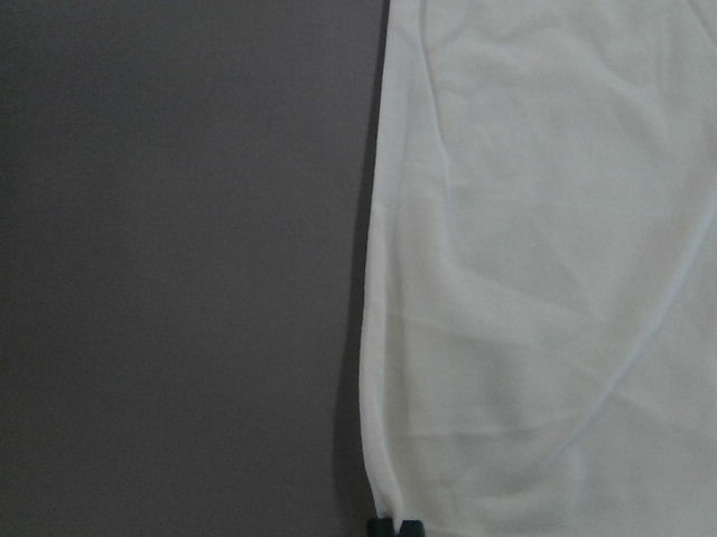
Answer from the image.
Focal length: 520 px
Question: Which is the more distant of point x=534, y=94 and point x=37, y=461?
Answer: Point x=534, y=94

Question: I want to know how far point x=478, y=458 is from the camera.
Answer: 17.2cm

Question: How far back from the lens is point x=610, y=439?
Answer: 18.1cm

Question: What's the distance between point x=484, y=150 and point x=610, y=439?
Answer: 11.0cm

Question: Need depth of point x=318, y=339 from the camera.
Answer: 16.9cm

